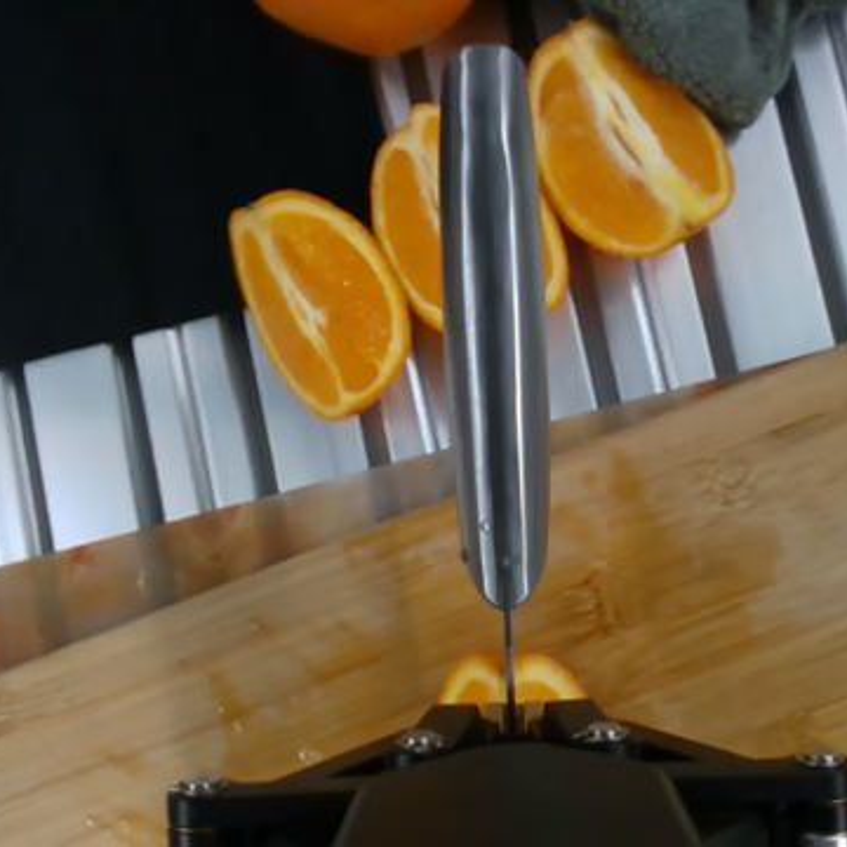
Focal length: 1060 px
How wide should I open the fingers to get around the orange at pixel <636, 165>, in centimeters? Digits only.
5.1
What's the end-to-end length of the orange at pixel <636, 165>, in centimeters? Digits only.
7.4
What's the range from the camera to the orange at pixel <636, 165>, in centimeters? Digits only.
32.4
